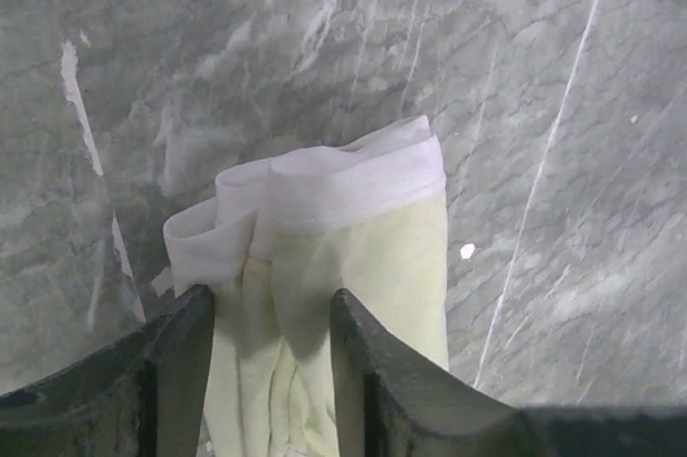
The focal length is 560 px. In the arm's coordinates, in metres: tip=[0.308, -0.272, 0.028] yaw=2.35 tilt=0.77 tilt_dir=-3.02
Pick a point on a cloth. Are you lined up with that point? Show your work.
Cloth: at (322, 222)
Spot straight below the gripper: (269, 295)
Gap right in the image ≈ 0.008 m
Gap up in the image ≈ 0.022 m
Image right, in the arm's axes = (cos(yaw), sin(yaw)) = (cos(2.35), sin(2.35)) = (-0.703, 0.711)
Image up, in the arm's axes = (-sin(yaw), cos(yaw)) = (-0.711, -0.703)
Move = gap right * image right + gap up * image up = 0.008 * (-0.703, 0.711) + 0.022 * (-0.711, -0.703) = (-0.021, -0.010) m
Goal = tip + move = (0.308, -0.272) + (-0.021, -0.010) = (0.287, -0.282) m
Length of the move = sqrt((-0.021)^2 + (-0.010)^2) = 0.023 m
Lined up (within 0.02 m)? 0.023 >= 0.02, so no
